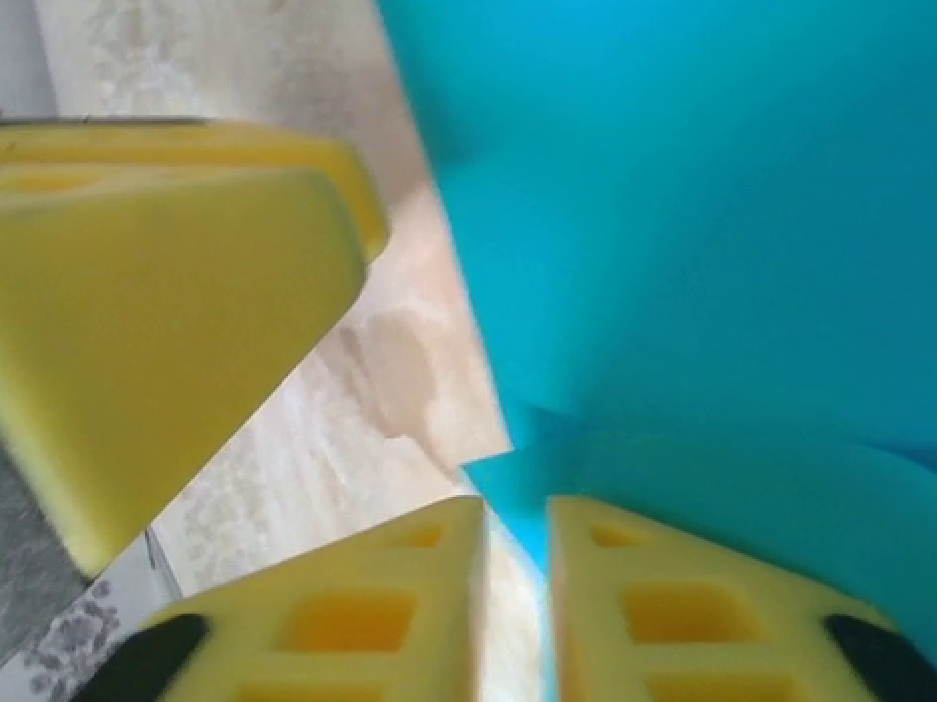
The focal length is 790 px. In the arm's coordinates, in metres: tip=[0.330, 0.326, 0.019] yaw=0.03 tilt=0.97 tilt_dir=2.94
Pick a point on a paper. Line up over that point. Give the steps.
Paper: at (774, 50)
Where the gripper would land: (582, 505)
Gap right in the picture ≈ 0.024 m
Gap up in the picture ≈ 0.056 m
Picture right, in the arm's axes = (cos(yaw), sin(yaw)) = (cos(0.03), sin(0.03)) = (1.000, 0.030)
Picture up, in the arm's axes = (-sin(yaw), cos(yaw)) = (-0.030, 1.000)
Move = gap right × picture right + gap up × picture up = 0.024 × (1.000, 0.030) + 0.056 × (-0.030, 1.000) = (0.022, 0.057) m
New position = tip + move = (0.330, 0.326) + (0.022, 0.057) = (0.352, 0.383) m
Length of the move = √(0.022² + 0.057²) = 0.061 m
Lined up before the move (within 0.02 m)? 0.061 ≥ 0.02, so no
